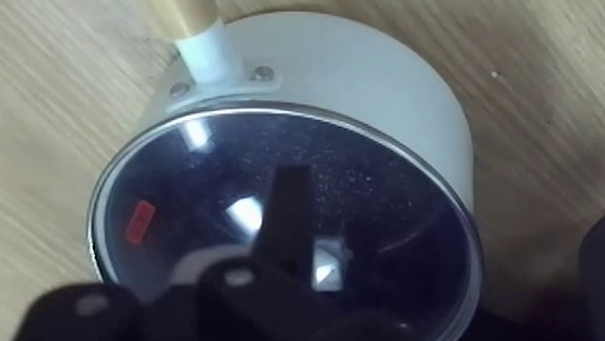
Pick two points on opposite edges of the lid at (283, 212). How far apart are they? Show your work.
Physical size ~ 15.5 cm
Edge pixels: (98, 181), (478, 246)
Apparent size = sqrt((478 - 98)**2 + (246 - 181)**2) = 386 px
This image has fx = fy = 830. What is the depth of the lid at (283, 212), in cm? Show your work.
Distance = focal length * physical size / apparent size = 830 * 15.5 / 386 = 33.3 cm
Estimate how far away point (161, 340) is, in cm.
11.0
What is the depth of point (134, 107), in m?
0.418
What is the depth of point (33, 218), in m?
0.468
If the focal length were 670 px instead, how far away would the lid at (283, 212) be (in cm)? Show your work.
Distance = focal length * physical size / apparent size = 670 * 15.5 / 386 = 26.9 cm
